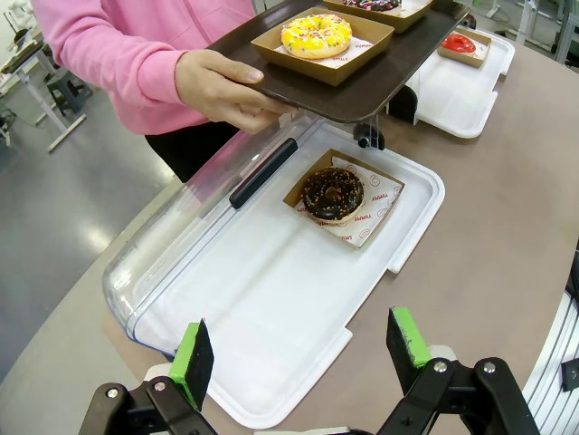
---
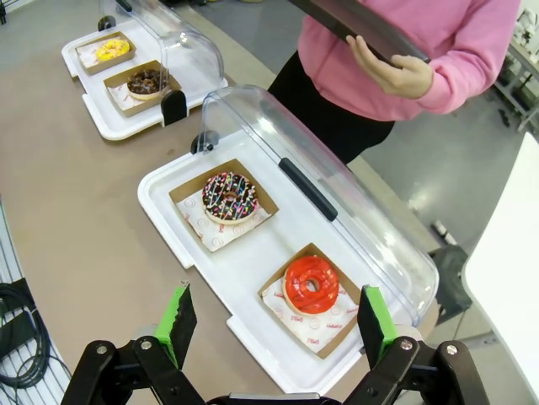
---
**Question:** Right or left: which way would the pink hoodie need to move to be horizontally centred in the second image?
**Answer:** Left

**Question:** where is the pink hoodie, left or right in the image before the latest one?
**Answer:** Left

